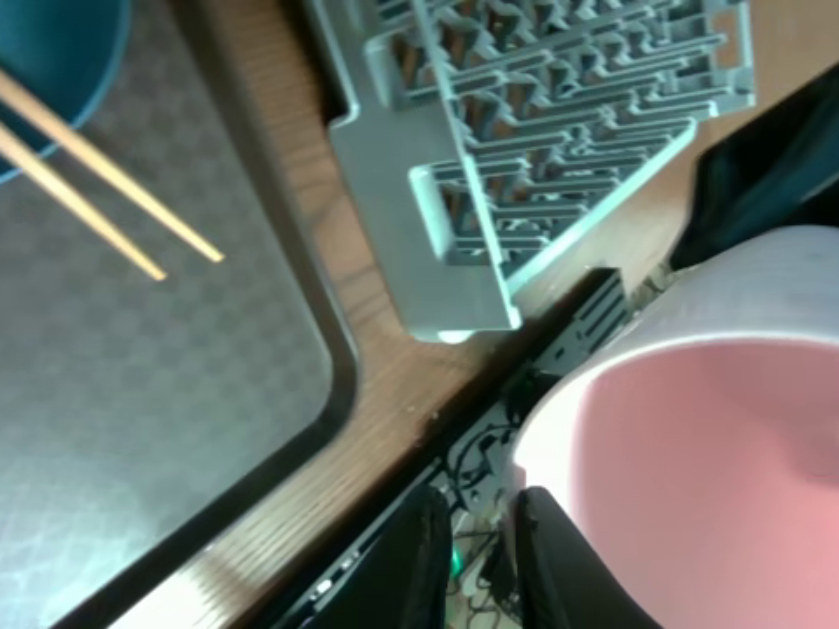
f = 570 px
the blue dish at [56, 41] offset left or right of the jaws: 17.2 centimetres left.
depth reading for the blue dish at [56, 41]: 23.1 centimetres.
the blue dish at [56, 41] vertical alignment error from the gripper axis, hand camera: 7.2 centimetres up.
